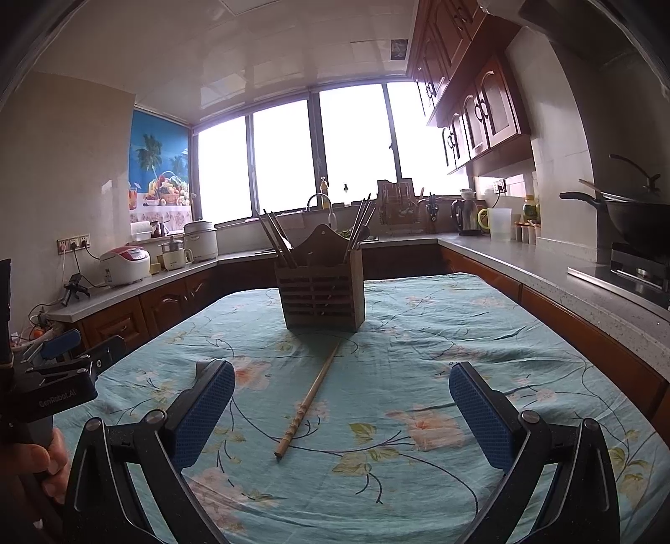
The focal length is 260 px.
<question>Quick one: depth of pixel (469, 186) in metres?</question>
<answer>approximately 1.78 m</answer>
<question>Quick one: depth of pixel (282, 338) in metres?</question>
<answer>approximately 0.41 m</answer>
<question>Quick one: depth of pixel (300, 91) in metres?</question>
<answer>approximately 1.72 m</answer>
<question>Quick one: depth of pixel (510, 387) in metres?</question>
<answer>approximately 0.21 m</answer>
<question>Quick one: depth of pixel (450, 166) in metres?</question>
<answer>approximately 1.58 m</answer>
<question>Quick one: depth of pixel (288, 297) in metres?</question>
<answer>approximately 0.43 m</answer>
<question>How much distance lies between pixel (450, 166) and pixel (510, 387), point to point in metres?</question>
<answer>approximately 1.78 m</answer>
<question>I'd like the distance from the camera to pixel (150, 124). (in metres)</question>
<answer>approximately 1.35 m</answer>
